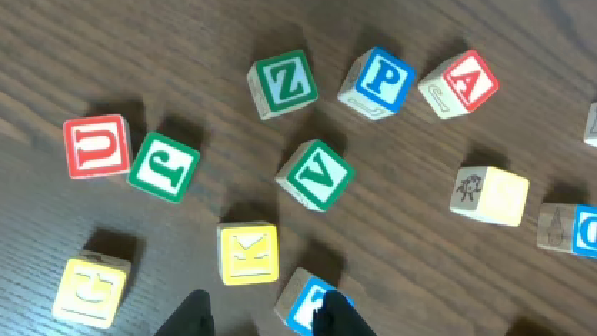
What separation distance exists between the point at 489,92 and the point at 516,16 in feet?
0.27

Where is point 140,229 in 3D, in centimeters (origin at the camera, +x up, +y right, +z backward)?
(-3.6, -9.2, -26.4)

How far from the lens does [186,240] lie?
271 millimetres

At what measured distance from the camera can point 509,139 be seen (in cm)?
32.8

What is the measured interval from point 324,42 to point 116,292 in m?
0.19

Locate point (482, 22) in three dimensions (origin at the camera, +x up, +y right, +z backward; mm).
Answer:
(100, 126, -326)

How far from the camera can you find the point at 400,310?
304mm

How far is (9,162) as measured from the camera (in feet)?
0.81

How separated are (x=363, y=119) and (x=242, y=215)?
0.10 m

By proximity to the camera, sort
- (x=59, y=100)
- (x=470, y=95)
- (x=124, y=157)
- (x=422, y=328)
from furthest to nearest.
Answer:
(x=422, y=328) > (x=470, y=95) > (x=59, y=100) > (x=124, y=157)

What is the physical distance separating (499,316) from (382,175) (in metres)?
0.12

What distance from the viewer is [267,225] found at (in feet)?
0.83

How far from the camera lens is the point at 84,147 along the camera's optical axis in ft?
0.76

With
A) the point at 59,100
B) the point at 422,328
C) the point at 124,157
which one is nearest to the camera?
the point at 124,157

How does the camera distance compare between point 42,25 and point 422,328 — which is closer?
point 42,25

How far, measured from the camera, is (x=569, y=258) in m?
0.34

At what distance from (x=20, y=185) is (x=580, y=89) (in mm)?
375

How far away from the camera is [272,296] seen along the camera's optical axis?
283mm

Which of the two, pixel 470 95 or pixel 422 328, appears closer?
pixel 470 95

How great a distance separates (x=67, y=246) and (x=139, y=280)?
0.04 metres

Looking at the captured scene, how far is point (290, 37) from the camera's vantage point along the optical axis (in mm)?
291

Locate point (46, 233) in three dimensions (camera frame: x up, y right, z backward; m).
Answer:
(-0.037, -0.142, -0.251)
